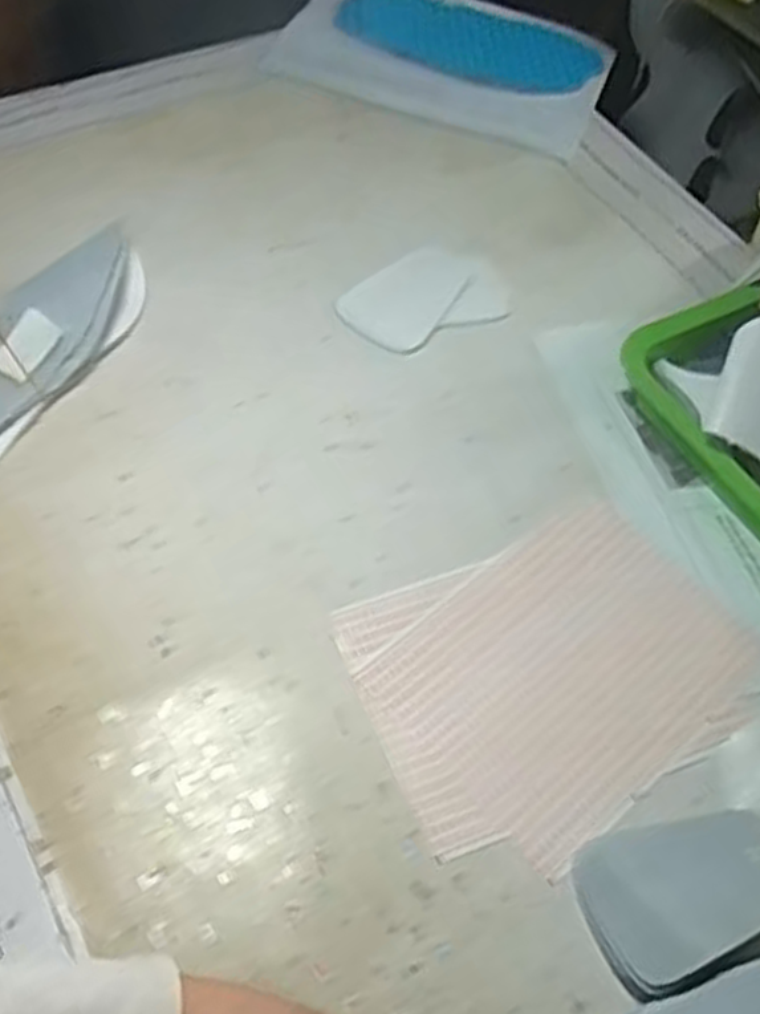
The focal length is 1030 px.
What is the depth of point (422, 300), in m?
0.76
